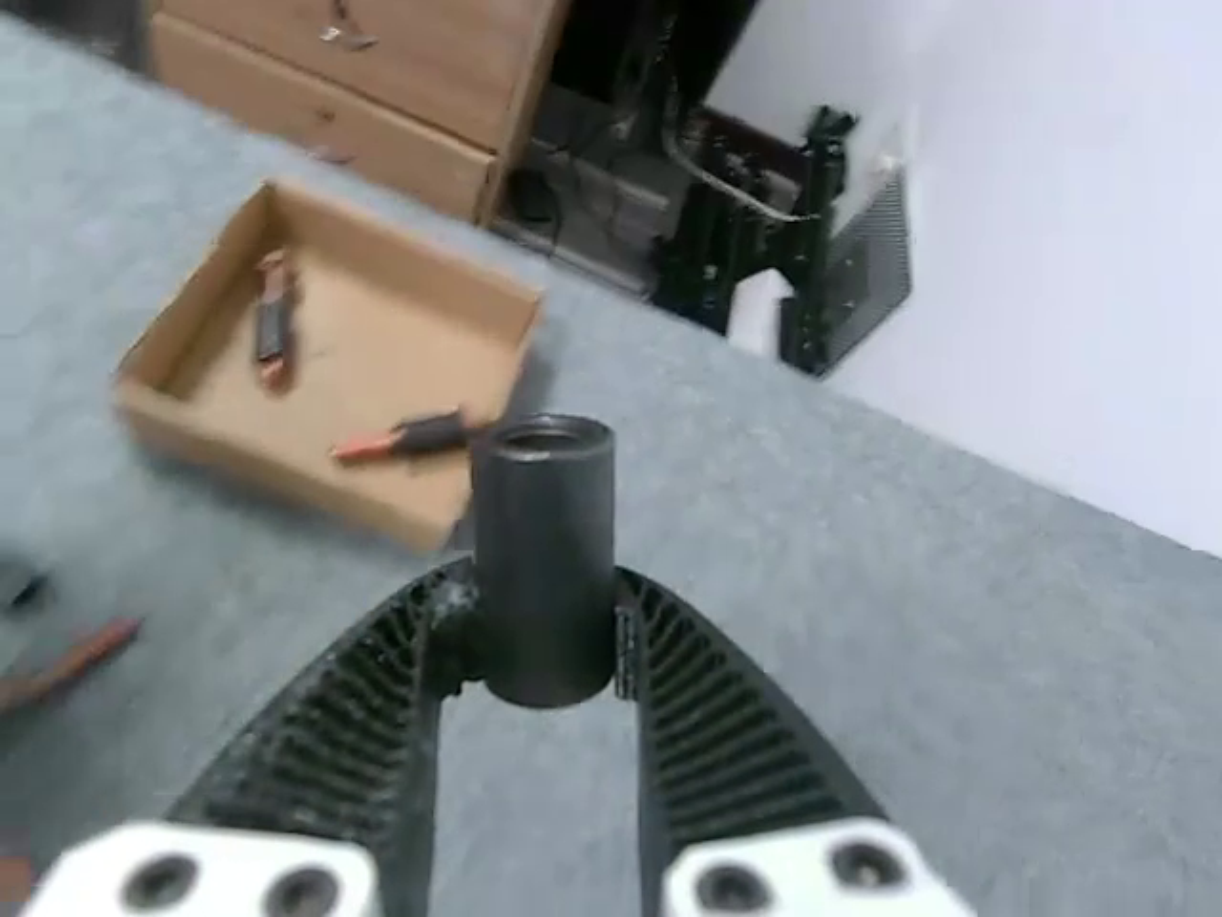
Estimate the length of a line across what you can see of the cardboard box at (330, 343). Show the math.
Physical size ≈ 14.6 cm
Edges: (271, 489), (379, 224)
Size in pixels = √((379 − 271)² + (489 − 224)²) = 286 px
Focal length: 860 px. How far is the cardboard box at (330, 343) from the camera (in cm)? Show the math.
Distance from the camera = focal length × physical size ÷ size in pixels = 860 × 14.6 ÷ 286 = 43.9 cm
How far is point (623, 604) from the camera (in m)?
0.125
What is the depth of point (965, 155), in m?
1.017
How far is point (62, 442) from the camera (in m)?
0.376
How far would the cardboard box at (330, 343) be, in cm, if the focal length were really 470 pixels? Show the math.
Distance from the camera = focal length × physical size ÷ size in pixels = 470 × 14.6 ÷ 286 = 24.0 cm
